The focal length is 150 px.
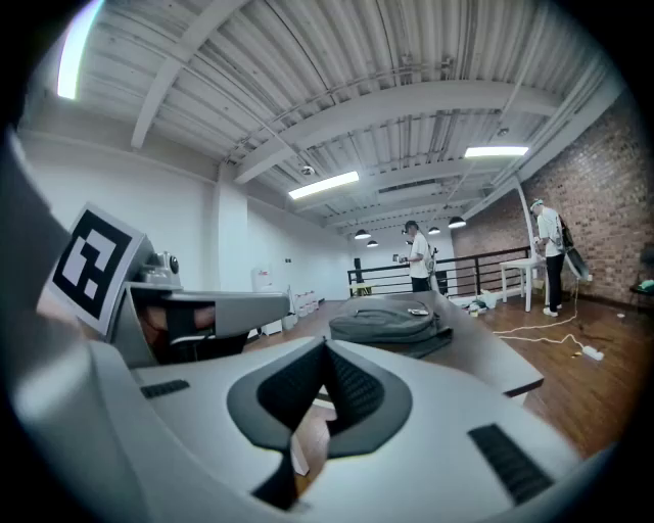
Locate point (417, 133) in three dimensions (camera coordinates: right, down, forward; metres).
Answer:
(1.471, -2.033, 1.844)

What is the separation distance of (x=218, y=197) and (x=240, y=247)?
0.857 m

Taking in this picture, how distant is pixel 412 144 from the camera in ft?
6.968

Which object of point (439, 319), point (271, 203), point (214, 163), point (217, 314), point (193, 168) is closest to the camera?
point (217, 314)

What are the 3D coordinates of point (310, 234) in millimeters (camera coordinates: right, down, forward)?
(-479, -755, 4582)

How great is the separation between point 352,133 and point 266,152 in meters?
1.297

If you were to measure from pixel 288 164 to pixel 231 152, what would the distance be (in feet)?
3.315

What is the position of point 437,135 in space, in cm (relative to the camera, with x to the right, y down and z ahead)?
(187.4, -208.2, 181.2)

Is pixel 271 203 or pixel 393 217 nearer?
pixel 271 203

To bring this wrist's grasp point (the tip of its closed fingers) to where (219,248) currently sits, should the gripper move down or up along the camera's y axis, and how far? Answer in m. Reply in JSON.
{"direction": "up", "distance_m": 0.204}

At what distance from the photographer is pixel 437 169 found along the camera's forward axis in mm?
2518

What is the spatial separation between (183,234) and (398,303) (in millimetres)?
2486

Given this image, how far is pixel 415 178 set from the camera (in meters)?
2.732

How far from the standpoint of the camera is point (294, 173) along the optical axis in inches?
109.55

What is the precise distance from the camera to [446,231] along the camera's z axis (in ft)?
16.455

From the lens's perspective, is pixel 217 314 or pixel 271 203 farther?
pixel 271 203

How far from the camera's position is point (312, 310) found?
3.813 meters

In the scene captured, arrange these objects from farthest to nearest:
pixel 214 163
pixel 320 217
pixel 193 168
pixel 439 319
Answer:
pixel 320 217, pixel 214 163, pixel 193 168, pixel 439 319

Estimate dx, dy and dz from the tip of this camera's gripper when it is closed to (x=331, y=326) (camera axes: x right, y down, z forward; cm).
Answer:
(3.0, 22.4, 49.8)

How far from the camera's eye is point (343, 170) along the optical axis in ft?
9.364

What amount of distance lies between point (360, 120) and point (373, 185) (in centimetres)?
184.4

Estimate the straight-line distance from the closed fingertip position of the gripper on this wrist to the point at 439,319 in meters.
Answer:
0.627

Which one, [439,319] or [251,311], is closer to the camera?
[251,311]

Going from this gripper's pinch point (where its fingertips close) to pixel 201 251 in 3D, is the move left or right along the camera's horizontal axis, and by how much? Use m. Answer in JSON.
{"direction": "left", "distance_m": 1.754}

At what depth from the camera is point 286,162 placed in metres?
2.447

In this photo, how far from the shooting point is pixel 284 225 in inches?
140.32

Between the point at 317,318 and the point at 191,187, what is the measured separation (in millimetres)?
3374
